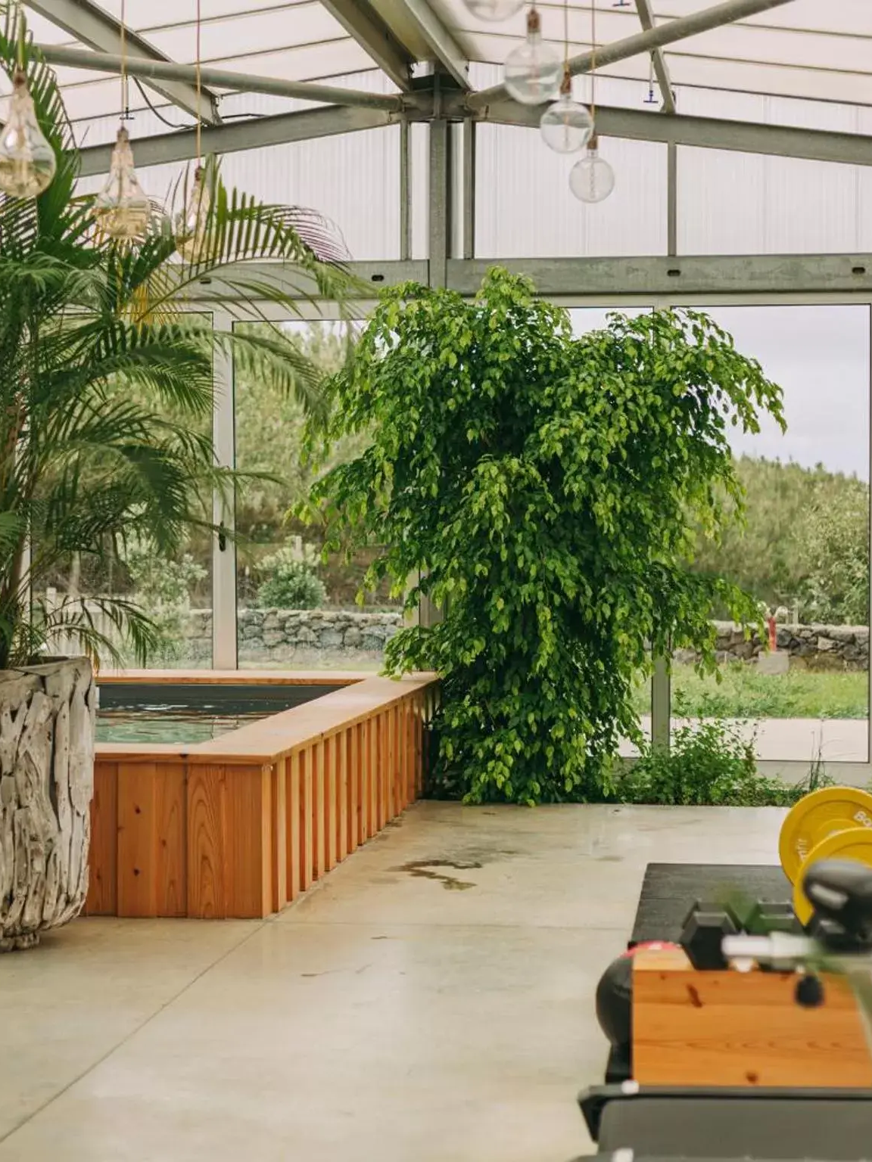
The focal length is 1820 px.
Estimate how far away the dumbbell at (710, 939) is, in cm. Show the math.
Opposite edges: (708, 904), (708, 970)
Real size ≈ 12.0 cm
Apparent size = 970 - 904 = 66 px
Distance from the camera = focal length × real size / apparent size = 1820 × 12.0 / 66 = 330.9 cm
